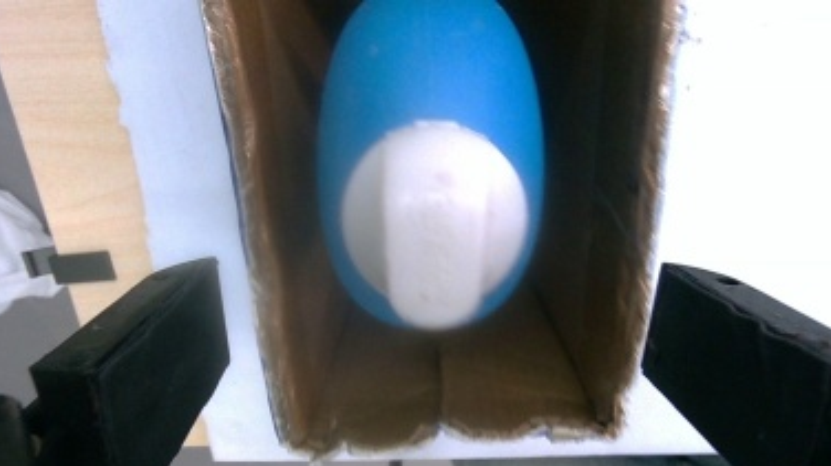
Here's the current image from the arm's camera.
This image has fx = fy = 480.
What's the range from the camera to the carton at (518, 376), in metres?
approx. 0.151 metres
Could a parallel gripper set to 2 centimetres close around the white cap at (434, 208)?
no
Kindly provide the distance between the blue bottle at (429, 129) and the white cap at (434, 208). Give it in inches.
approx. 0.6 inches
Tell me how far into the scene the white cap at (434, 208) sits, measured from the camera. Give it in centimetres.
approx. 7.8 centimetres
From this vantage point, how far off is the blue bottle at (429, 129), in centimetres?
approx. 8.1 centimetres
